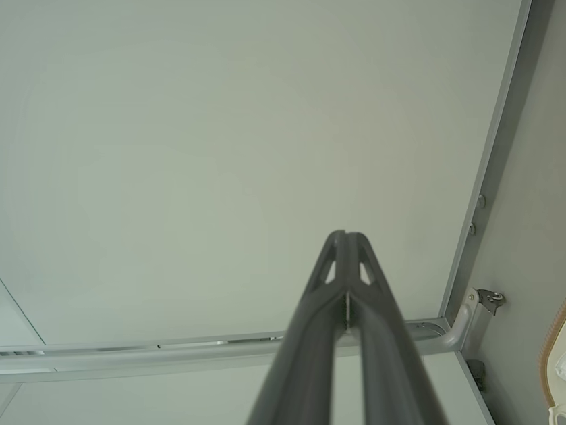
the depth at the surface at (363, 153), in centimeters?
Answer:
Around 71.0 cm.
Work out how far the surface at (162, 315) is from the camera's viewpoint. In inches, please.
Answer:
Roughly 38.8 in from the viewpoint.
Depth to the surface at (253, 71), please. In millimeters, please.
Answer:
Roughly 643 mm.
